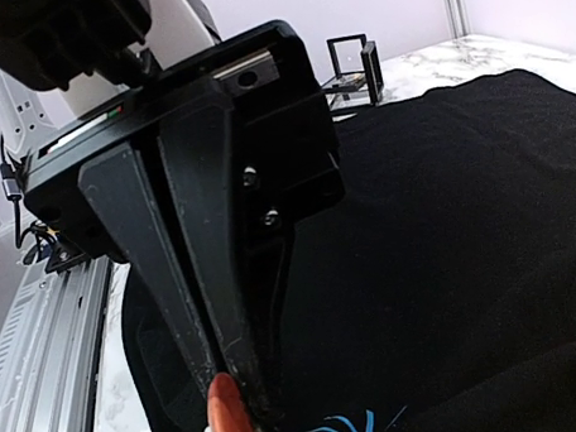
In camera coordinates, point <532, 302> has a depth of 21.9 cm.
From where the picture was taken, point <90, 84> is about 12.2 cm away.
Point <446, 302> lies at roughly 24.3 cm from the camera.
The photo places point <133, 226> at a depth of 9.9 cm.
